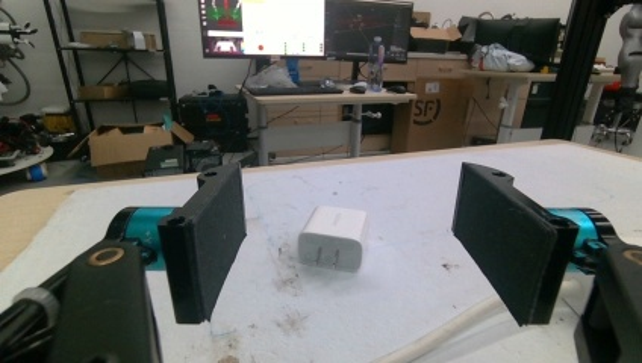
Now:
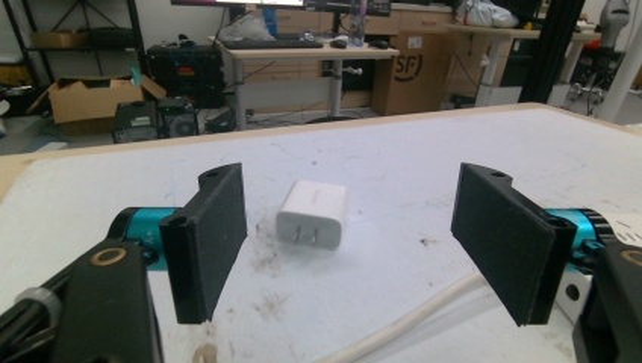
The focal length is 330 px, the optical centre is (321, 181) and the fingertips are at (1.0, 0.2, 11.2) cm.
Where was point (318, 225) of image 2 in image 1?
[339, 247]
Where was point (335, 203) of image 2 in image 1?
[356, 226]
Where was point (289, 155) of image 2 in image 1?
[311, 186]
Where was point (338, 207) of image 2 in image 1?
[359, 230]
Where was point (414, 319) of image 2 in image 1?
[437, 338]
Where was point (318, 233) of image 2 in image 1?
[339, 255]
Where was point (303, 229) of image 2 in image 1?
[324, 250]
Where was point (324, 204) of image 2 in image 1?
[345, 227]
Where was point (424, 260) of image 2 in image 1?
[447, 284]
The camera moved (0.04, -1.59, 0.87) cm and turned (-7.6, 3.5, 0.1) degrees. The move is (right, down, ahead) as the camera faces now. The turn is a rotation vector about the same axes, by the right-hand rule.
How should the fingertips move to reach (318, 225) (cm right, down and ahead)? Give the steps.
Match in image 1: (339, 247)
Lens distortion: small
With the camera's turn undone = (339, 247) rotated by (7.6, -3.5, -0.1) degrees = (319, 202)
Parallax in y = 202 - 225 = -23 px
Pixels from centre = 202 - 181 = 21 px
Depth = (focal length · move down - pixels from centre · move ahead) / parallax = (330 · (-1.59) - 21 · 0.87) / (-23) = (-524.7 - 18.27) / (-23) = -542.97 / (-23) = 23.6 cm
Right of the camera = (x - centre x) · depth / focal length = (318 - 321) · 23.6 / 330 = -0.2 cm
Down from the camera = (y - centre y) · depth / focal length = (225 - 181) · 23.6 / 330 = 3.1 cm
Offset = (right, down, depth) - fingertips = (-0.2, 3.1, 23.6) - (1.0, 0.2, 11.2) = (-1.2, 2.9, 12.4) cm
Between the fingers? no
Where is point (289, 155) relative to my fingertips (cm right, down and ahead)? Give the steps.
Match in image 1: (311, 186)
Lens distortion: small
With the camera's turn undone = (311, 186) rotated by (7.6, -3.5, -0.1) degrees = (291, 142)
Parallax in y = 142 - 155 = -13 px
Pixels from centre = 142 - 181 = -39 px
Depth = (focal length · move down - pixels from centre · move ahead) / parallax = (330 · (-1.59) - (-39) · 0.87) / (-13) = (-524.7 - (-33.93)) / (-13) = -490.77 / (-13) = 37.8 cm
Right of the camera = (x - centre x) · depth / focal length = (289 - 321) · 37.8 / 330 = -3.7 cm
Down from the camera = (y - centre y) · depth / focal length = (155 - 181) · 37.8 / 330 = -3.0 cm
Offset = (right, down, depth) - fingertips = (-3.7, -3.0, 37.8) - (1.0, 0.2, 11.2) = (-4.7, -3.2, 26.6) cm
Between the fingers? no
